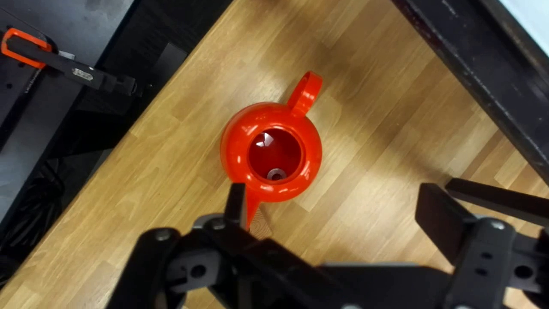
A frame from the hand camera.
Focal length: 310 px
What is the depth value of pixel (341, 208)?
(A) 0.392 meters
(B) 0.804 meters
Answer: (A)
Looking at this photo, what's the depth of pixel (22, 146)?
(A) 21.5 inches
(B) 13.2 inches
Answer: (B)
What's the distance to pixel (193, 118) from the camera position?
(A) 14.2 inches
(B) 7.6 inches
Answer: (A)
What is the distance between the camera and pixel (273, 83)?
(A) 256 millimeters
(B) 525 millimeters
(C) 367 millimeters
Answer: (C)
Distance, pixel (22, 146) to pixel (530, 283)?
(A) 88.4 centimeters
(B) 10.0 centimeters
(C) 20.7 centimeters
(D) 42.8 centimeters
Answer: (D)
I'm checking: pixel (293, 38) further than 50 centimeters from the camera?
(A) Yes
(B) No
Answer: (B)
